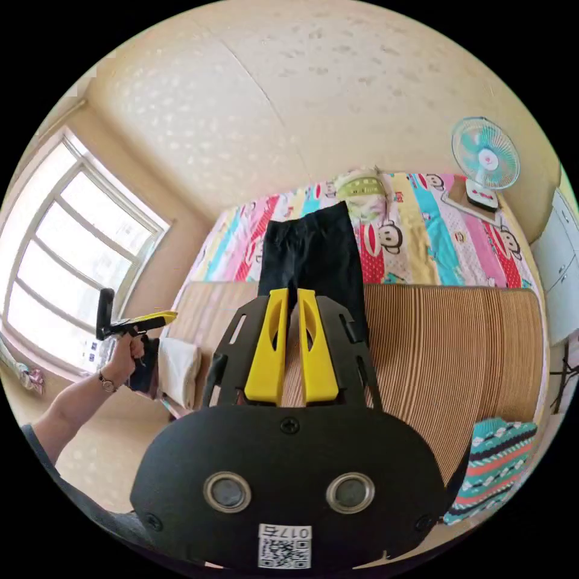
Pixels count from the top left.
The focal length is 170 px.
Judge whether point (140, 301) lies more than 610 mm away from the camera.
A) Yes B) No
A
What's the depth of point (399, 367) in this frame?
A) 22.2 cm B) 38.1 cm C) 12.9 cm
B
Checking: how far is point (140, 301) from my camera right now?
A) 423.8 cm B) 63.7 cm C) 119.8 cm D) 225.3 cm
C
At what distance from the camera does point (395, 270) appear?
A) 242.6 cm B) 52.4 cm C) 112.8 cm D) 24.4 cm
B
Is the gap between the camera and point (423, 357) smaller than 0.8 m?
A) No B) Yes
B
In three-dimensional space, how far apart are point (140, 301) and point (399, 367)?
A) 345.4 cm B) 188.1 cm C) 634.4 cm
B
